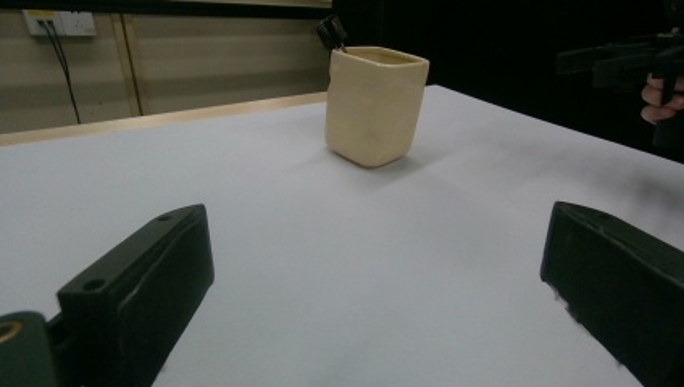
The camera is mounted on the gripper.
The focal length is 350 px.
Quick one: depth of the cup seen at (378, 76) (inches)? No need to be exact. about 13 in
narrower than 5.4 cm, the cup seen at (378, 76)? no
